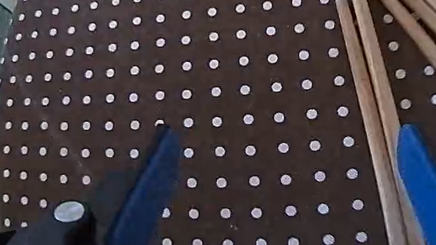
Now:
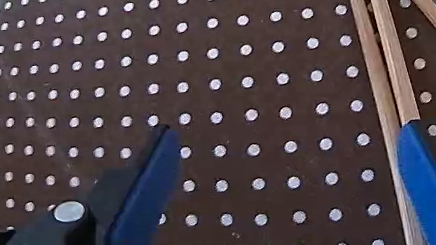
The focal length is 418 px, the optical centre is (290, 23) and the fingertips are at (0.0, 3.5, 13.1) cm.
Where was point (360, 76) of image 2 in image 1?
[346, 85]
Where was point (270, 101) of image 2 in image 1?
[265, 107]
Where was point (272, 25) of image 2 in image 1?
[267, 39]
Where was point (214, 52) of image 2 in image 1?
[215, 62]
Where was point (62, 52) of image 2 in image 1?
[74, 61]
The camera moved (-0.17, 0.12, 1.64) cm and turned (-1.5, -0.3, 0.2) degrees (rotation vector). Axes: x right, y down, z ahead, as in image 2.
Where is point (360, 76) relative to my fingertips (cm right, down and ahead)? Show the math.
In image 1: (346, 85)
Lens distortion: small
Without the rotation = (346, 85) rotated by (1.5, 0.3, -0.2) degrees = (348, 74)
Disparity in x = 348 − 360 = -12 px
Pixels from centre = 348 − 290 = 58 px
Depth = (focal length × move right − pixels from centre × move ahead) ÷ disparity = (418 × (-0.17) − 58 × 1.64) ÷ (-12) = (-71.06 − 95.12) ÷ (-12) = -166.18 ÷ (-12) = 13.8 cm
Right of the camera = (x − centre x) × depth ÷ focal length = (360 − 290) × 13.8 ÷ 418 = 2.3 cm
Down from the camera = (y − centre y) × depth ÷ focal length = (76 − 23) × 13.8 ÷ 418 = 1.7 cm
Offset = (right, down, depth) − fingertips = (2.3, 1.7, 13.8) − (0.0, 3.5, 13.1) = (2.3, -1.8, 0.7) cm
Between the fingers? maybe
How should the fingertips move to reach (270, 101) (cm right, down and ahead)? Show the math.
In image 1: (265, 107)
Lens distortion: small
Without the rotation = (265, 107) rotated by (1.5, 0.3, -0.2) degrees = (268, 96)
Disparity in y = 96 − 101 = -5 px, too small to triangulate
Depth by eye ≈ 13.9 cm
Right of the camera = (x − centre x) × depth ÷ focal length = (270 − 290) × 13.9 ÷ 418 = -0.7 cm
Down from the camera = (y − centre y) × depth ÷ focal length = (101 − 23) × 13.9 ÷ 418 = 2.6 cm
Offset = (right, down, depth) − fingertips = (-0.7, 2.6, 13.9) − (0.0, 3.5, 13.1) = (-0.7, -0.9, 0.8) cm
Between the fingers? maybe
